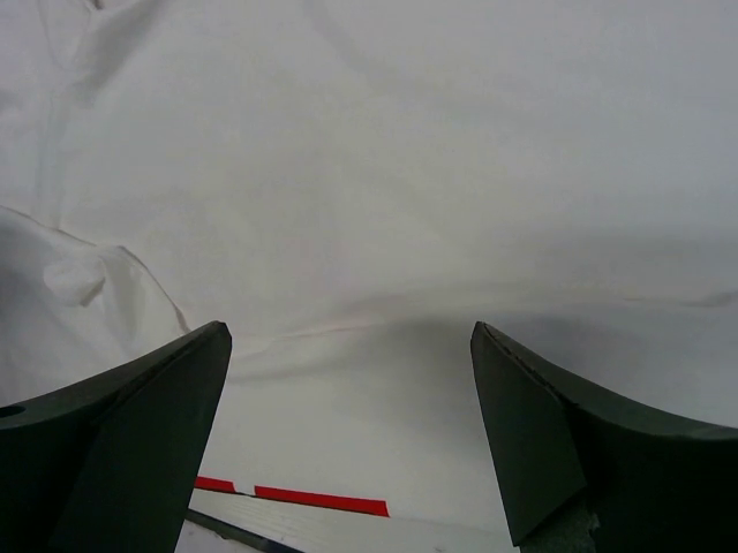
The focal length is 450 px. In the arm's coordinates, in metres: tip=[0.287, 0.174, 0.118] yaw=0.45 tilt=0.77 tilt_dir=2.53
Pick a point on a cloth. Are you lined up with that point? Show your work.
Cloth: pixel (344, 179)
Spot straight below the gripper: (438, 276)
Error right in the image ~ -0.055 m
Error up in the image ~ 0.049 m
Image right, in the arm's axes = (cos(yaw), sin(yaw)) = (cos(0.45), sin(0.45)) = (0.900, 0.435)
Image up, in the arm's axes = (-sin(yaw), cos(yaw)) = (-0.435, 0.900)
Move = error right * image right + error up * image up = -0.055 * (0.900, 0.435) + 0.049 * (-0.435, 0.900) = (-0.071, 0.020) m
New position = tip + move = (0.287, 0.174) + (-0.071, 0.020) = (0.216, 0.194) m
Length of the move = sqrt((-0.071)**2 + 0.020**2) = 0.074 m
Lined up (within 0.02 m)? 0.074 >= 0.02, so no
